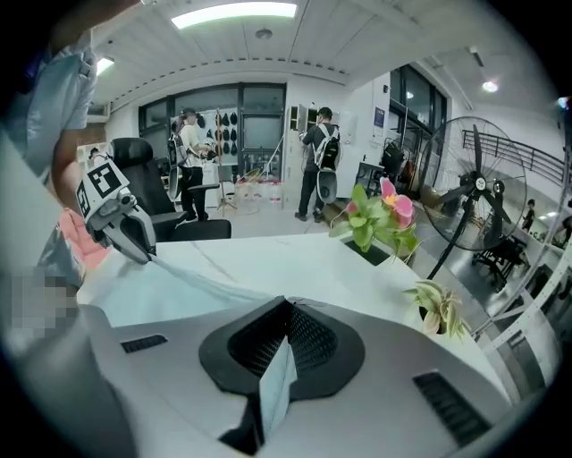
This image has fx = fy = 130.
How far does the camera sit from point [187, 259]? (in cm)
21.6 cm.

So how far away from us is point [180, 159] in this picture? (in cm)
147.0 cm.

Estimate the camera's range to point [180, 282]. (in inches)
6.8 in.

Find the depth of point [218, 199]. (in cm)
239.8 cm.

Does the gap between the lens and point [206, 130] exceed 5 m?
No.

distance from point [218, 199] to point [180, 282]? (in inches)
102.5 in.

